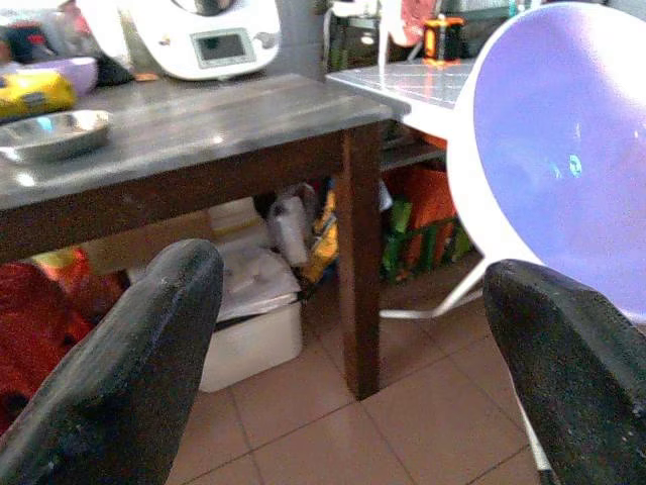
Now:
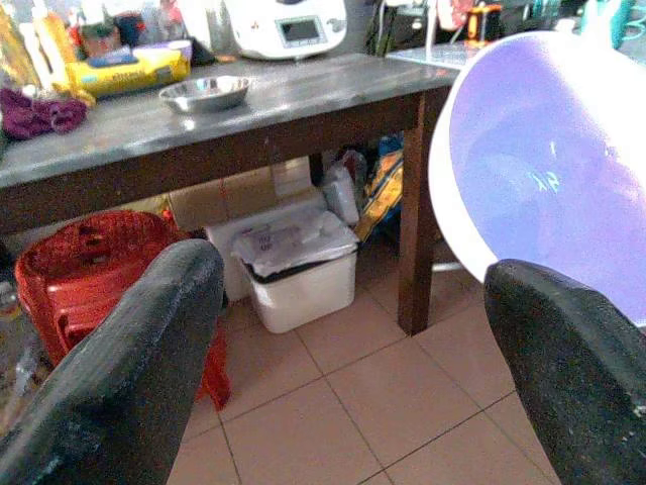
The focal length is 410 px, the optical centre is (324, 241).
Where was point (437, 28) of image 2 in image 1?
[390, 44]
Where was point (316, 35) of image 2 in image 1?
[242, 53]
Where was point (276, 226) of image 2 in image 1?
hidden
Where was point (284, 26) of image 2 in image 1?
[204, 41]
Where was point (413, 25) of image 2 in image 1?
[363, 40]
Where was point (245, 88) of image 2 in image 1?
[104, 128]
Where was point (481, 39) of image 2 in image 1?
[440, 59]
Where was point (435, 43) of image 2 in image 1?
[389, 62]
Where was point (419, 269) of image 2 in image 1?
[362, 330]
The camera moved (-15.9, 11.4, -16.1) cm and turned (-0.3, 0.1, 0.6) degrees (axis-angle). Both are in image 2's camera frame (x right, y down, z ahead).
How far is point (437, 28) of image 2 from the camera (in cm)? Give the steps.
In image 1: (390, 44)
Lens distortion: small
Without the rotation = (390, 44) rotated by (0.3, -0.1, -0.6) degrees = (387, 41)
Disparity in x = 387 - 437 = -50 px
Pixels from centre = 387 - 324 = 63 px
Depth = (focal length * move right - pixels from centre * move ahead) / disparity = (410 * (-15.9) - 63 * (-16.1)) / (-50) = (-6519 - (-1014.3)) / (-50) = -5504.7 / (-50) = 110.1 cm
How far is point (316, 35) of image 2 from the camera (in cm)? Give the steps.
In image 1: (242, 53)
Lens distortion: small
Without the rotation = (242, 53) rotated by (0.3, -0.1, -0.6) degrees = (239, 51)
Disparity in x = 239 - 316 = -77 px
Pixels from centre = 239 - 324 = -85 px
Depth = (focal length * move right - pixels from centre * move ahead) / disparity = (410 * (-15.9) - (-85) * (-16.1)) / (-77) = (-6519 - 1368.5) / (-77) = -7887.5 / (-77) = 102.4 cm
